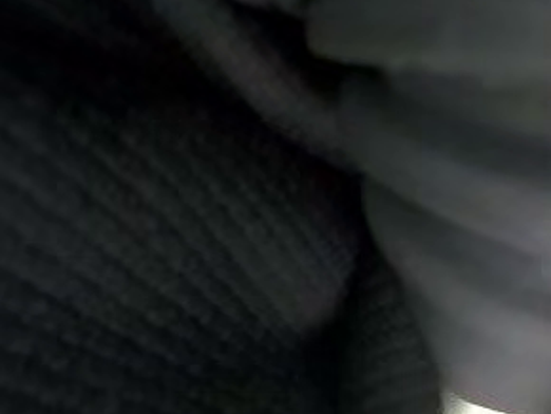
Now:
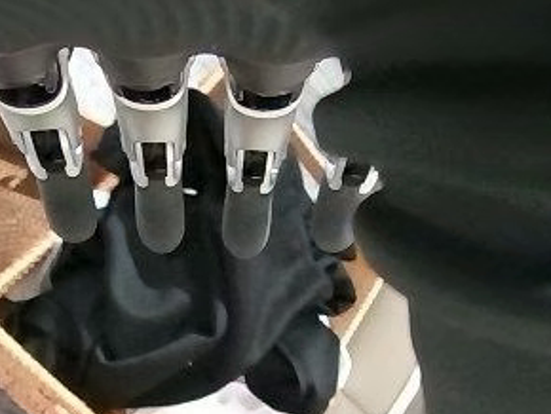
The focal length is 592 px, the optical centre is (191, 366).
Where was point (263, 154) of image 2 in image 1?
moved
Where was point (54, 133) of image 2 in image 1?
moved
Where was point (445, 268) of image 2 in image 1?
on the gripper
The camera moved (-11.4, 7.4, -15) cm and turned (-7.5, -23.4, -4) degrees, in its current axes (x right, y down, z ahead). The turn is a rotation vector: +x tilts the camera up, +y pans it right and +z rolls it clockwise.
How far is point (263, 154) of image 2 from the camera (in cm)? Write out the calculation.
Match in image 1: it moved, so can't triangulate
Depth ≈ 15.2 cm
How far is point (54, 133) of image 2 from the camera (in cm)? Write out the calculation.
Match in image 1: it moved, so can't triangulate
Depth ≈ 13.3 cm
